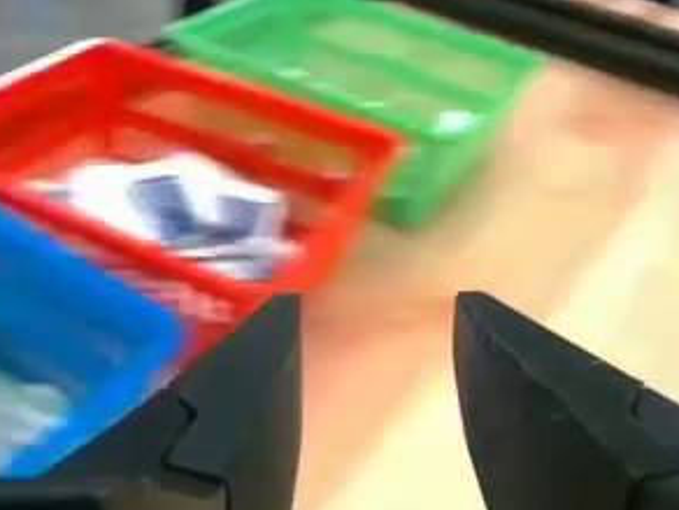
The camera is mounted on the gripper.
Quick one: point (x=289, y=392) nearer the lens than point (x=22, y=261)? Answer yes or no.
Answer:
Yes.
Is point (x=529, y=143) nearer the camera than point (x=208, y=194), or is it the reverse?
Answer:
Point (x=208, y=194).
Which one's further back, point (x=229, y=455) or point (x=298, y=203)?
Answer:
Point (x=298, y=203).
